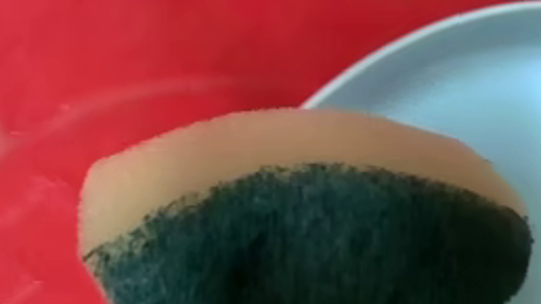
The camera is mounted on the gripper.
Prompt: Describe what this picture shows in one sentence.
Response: A tan and dark green scouring sponge is seen close up in front of a red surface, with part of a pale plate at the upper right.

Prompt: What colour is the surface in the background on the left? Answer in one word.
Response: Red

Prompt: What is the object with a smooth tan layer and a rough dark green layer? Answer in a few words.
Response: A scouring sponge

Prompt: Camera-to-folded sponge at 307,275 range? Measure in mm.
Response: 80

